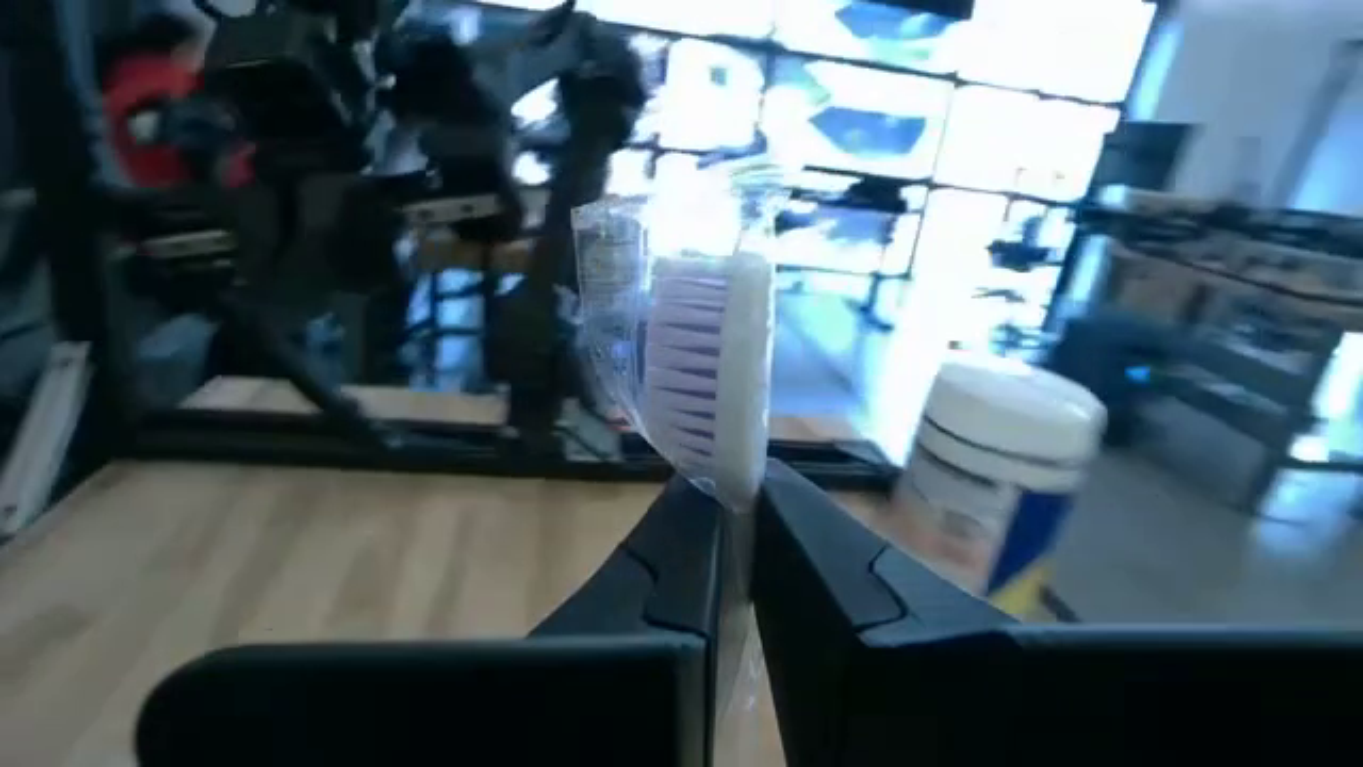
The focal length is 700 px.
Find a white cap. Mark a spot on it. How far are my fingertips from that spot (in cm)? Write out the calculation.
Where the fingertips would meet: at (744, 495), depth ≈ 10.9 cm
White cap: at (1006, 405), depth ≈ 40.9 cm
Ahead = object depth - fingertip depth = 40.9 - 10.9 = 30.0 cm
Right of the fingertips ≈ 18.4 cm
Down from the fingertips ≈ -0.2 cm
Straight-line distance = √(ahead² + right² + down²) = √(30.0² + 18.4² + (-0.2)²) = 35.2 cm
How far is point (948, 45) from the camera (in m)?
3.99
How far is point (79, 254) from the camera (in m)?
0.52
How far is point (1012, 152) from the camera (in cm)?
411.4
